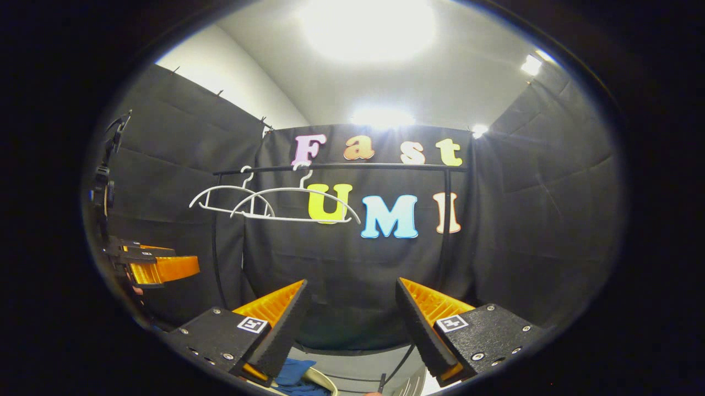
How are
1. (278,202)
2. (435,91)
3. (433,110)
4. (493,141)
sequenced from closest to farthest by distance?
(493,141) → (278,202) → (435,91) → (433,110)

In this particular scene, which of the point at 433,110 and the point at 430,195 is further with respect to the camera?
the point at 433,110

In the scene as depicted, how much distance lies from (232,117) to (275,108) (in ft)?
4.822

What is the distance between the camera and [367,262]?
105.0 cm

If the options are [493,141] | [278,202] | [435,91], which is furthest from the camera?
[435,91]

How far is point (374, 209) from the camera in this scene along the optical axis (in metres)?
1.123

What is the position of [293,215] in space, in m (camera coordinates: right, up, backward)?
(-0.426, -0.112, -1.197)

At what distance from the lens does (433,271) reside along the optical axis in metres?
0.954

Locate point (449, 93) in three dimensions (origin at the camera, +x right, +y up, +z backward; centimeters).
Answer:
(136.8, 175.1, -181.8)

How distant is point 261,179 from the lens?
1267 millimetres

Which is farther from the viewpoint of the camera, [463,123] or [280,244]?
[463,123]

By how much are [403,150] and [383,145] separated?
0.158 m

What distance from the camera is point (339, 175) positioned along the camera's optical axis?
4.060ft

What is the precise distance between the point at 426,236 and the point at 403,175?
1.547 ft

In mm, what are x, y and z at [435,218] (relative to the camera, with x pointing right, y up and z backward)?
(514, -119, -1025)

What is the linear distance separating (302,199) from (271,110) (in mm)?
1974

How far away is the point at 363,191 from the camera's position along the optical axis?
1175 millimetres

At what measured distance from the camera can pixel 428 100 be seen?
2084mm

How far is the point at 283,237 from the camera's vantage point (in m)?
1.152

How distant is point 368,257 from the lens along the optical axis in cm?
105.9

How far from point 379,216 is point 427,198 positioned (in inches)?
13.20

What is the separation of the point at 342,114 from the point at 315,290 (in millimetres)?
2906

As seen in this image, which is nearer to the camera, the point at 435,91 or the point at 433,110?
the point at 435,91
